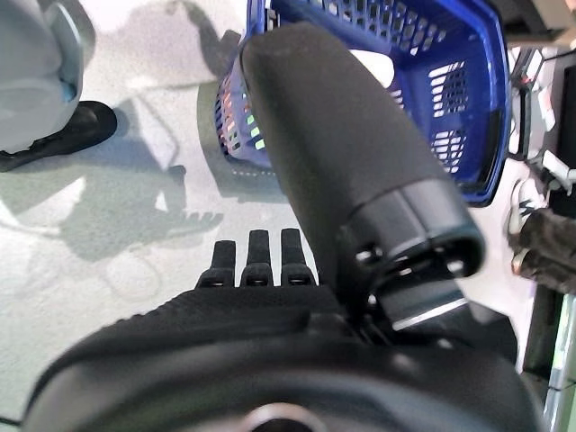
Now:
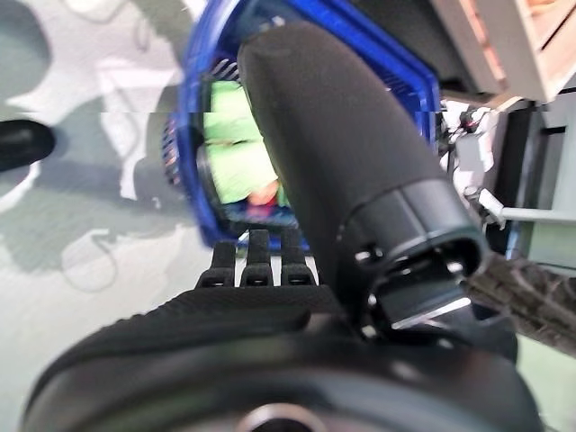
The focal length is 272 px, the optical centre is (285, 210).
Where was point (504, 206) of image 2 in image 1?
[570, 168]
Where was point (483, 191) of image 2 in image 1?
[546, 153]
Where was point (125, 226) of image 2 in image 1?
[186, 202]
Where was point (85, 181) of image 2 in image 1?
[146, 159]
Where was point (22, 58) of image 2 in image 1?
[81, 42]
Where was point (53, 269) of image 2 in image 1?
[125, 245]
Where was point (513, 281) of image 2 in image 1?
out of view
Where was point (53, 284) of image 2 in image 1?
[126, 260]
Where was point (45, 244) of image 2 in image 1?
[116, 221]
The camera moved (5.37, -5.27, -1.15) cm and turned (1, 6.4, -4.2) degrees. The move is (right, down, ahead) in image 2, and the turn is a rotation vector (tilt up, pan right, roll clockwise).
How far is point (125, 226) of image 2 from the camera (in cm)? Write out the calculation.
Match in image 1: (186, 202)
Lens distortion: small
With the camera's turn undone = (186, 202) rotated by (-1, -6.4, 4.2) degrees = (151, 198)
Parallax in y = 198 - 226 = -28 px
Pixels from centre = 198 - 210 = -12 px
Depth = (focal length * move down - pixels from centre * move ahead) / parallax = (272 * (-5.27) - (-12) * (-1.15)) / (-28) = (-1433.44 - 13.8) / (-28) = -1447.24 / (-28) = 51.7 cm
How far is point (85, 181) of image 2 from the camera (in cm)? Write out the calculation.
Match in image 1: (146, 159)
Lens distortion: small
With the camera's turn undone = (146, 159) rotated by (-1, -6.4, 4.2) degrees = (110, 149)
Parallax in y = 149 - 181 = -32 px
Pixels from centre = 149 - 210 = -61 px
Depth = (focal length * move down - pixels from centre * move ahead) / parallax = (272 * (-5.27) - (-61) * (-1.15)) / (-32) = (-1433.44 - 70.15) / (-32) = -1503.59 / (-32) = 47.0 cm
